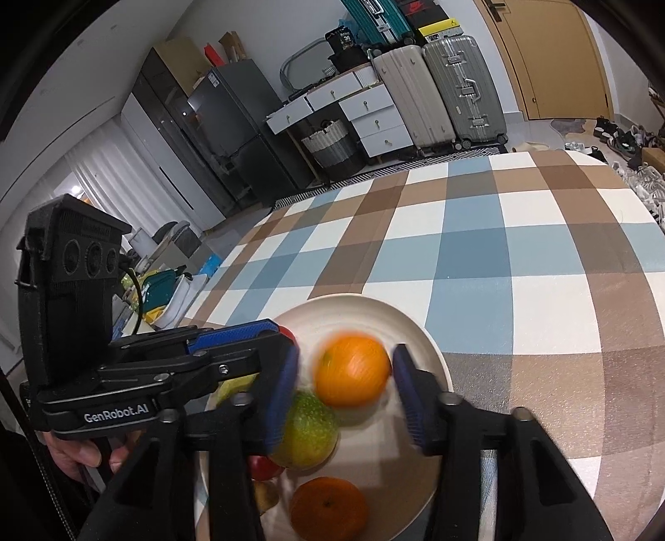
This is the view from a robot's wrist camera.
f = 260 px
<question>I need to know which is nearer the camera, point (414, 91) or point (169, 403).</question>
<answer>Point (169, 403)</answer>
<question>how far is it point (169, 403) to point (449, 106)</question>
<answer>66.4 inches</answer>
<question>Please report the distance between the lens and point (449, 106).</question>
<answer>44.6 inches</answer>
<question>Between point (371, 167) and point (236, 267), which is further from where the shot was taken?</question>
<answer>Point (371, 167)</answer>
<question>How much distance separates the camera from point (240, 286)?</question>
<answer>14.8 inches</answer>
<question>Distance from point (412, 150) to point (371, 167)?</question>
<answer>14.0 inches</answer>
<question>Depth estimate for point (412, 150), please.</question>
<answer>58.8 inches</answer>
